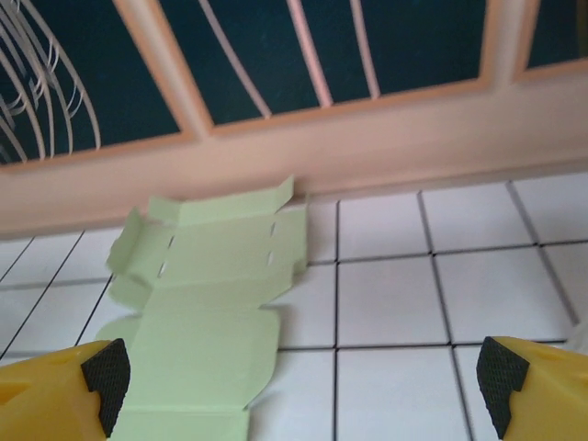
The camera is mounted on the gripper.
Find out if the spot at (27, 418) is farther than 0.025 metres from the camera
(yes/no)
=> yes
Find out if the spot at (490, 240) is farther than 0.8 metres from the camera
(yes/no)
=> no
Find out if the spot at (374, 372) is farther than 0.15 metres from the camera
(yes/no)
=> yes
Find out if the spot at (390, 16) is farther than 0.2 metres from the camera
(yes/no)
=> yes
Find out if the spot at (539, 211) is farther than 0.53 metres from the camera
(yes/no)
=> no
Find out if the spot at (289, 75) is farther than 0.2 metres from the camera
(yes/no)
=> yes
